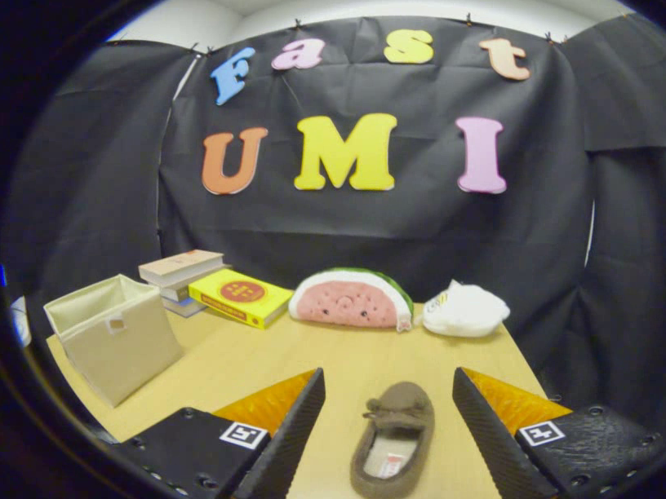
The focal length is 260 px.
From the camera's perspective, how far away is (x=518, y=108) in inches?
23.33

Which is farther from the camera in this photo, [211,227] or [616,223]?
[211,227]

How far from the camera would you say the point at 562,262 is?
618mm

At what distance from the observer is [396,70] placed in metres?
0.717

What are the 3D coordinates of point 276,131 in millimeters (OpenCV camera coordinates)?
(-245, -512, 906)

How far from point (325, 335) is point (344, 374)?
0.469 ft

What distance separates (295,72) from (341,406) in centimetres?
122.1

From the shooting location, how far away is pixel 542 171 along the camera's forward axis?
2.042 feet

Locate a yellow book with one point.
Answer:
(240, 297)

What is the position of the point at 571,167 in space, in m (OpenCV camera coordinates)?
(0.757, -0.330, 0.553)

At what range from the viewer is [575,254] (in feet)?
1.926

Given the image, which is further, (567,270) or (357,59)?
(357,59)

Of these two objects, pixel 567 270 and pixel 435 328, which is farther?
pixel 567 270

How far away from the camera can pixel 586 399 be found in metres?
0.377

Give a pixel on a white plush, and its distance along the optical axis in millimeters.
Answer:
[466, 310], 466 millimeters

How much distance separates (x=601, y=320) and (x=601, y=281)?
14.4cm

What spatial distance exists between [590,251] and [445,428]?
2.603ft

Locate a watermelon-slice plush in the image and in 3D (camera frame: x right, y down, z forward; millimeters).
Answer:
(352,299), at (41, 125, 564)

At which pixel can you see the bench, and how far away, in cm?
(250, 364), 43.4 cm

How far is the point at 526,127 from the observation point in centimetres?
60.5

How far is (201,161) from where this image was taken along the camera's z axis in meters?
1.033
